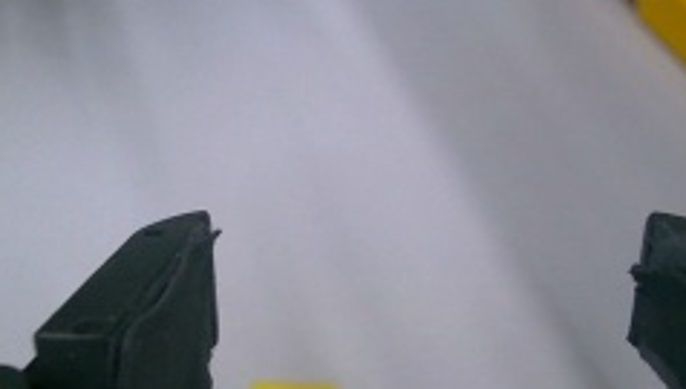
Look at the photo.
The camera depth at the point at (x=641, y=387) is 17.8 centimeters.
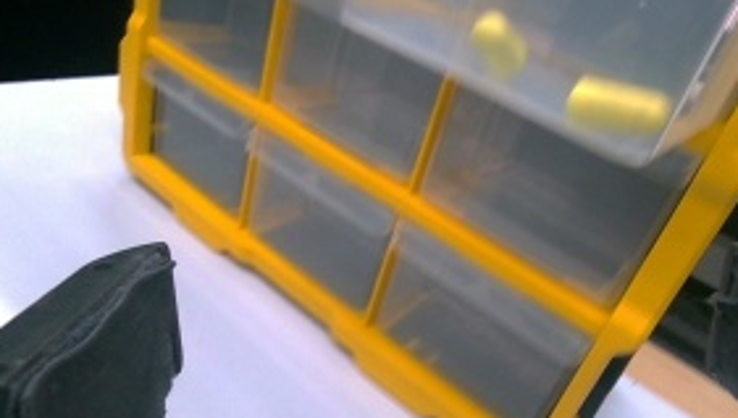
The camera depth at the point at (x=303, y=195) is 36.5 centimeters.
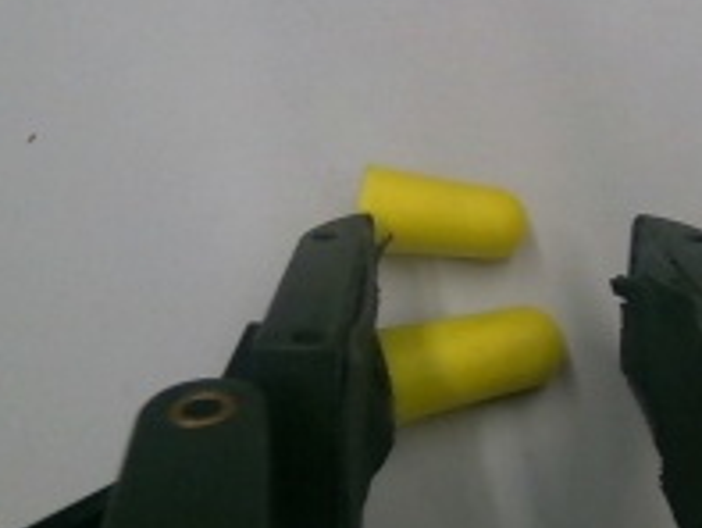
The camera depth at the point at (x=115, y=37) is 14.6 centimeters.
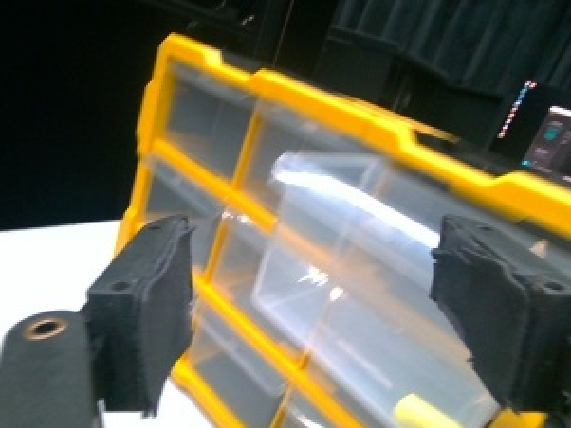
The camera depth at the point at (x=376, y=309) is 17.0 centimeters.
